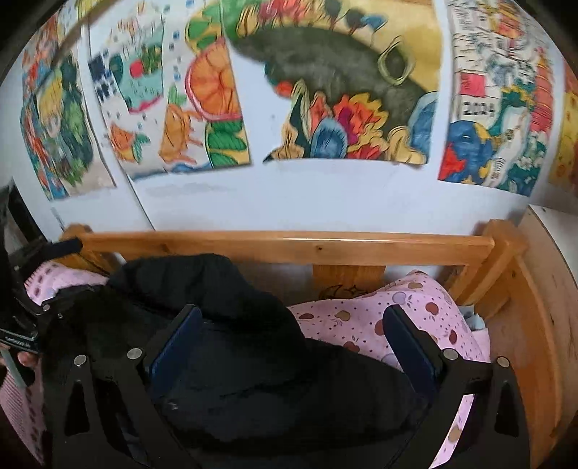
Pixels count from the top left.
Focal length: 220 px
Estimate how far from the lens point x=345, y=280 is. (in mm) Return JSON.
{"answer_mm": 357}
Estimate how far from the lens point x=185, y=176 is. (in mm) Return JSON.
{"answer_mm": 321}
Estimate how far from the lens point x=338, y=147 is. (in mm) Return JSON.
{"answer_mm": 273}
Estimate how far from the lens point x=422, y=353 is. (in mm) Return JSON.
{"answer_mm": 64}
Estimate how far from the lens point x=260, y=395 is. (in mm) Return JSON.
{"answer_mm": 143}
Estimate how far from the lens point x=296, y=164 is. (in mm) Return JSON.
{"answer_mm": 297}
